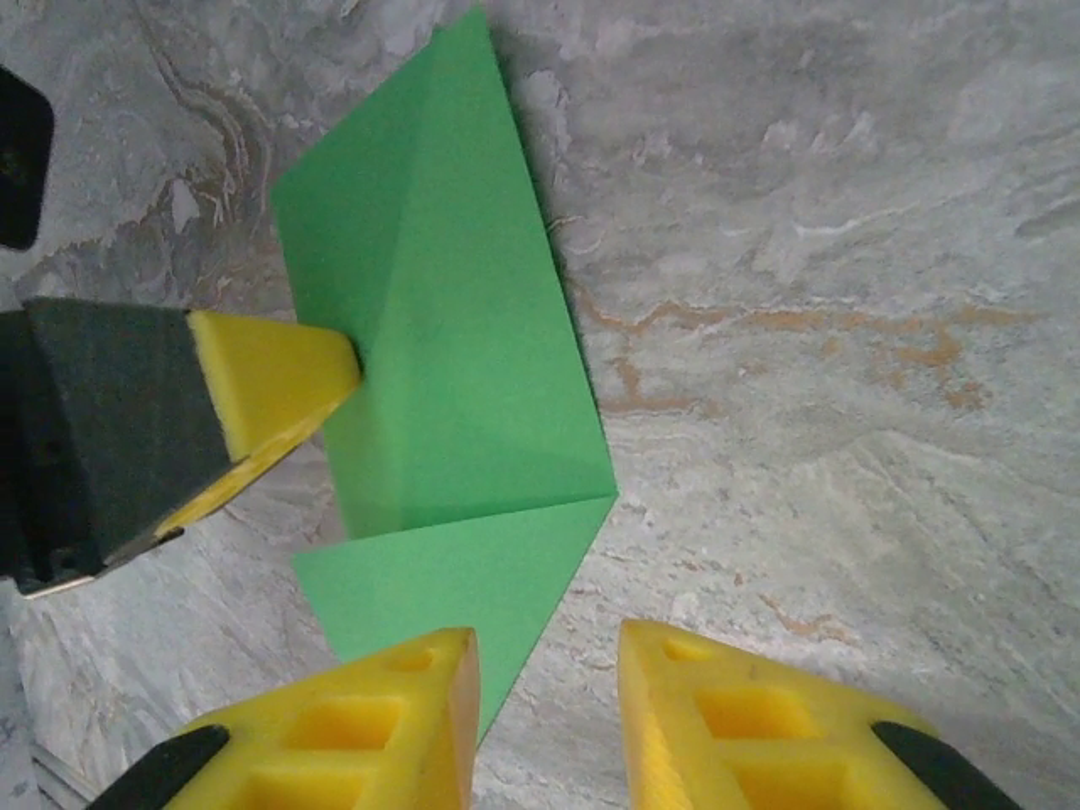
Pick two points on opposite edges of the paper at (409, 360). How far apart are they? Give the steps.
Real size ~ 15.0 cm
Edges: (342, 124), (505, 697)
Apparent size = sqrt((505 - 342)**2 + (697 - 124)**2) = 596 px
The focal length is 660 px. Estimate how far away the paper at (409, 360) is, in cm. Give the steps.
Distance from the camera = focal length * real size / apparent size = 660 * 15.0 / 596 = 16.6 cm
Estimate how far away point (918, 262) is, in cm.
9.1
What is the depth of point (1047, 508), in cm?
8.6
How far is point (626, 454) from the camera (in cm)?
12.8
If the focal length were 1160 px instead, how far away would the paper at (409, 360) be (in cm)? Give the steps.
Distance from the camera = focal length * real size / apparent size = 1160 * 15.0 / 596 = 29.2 cm
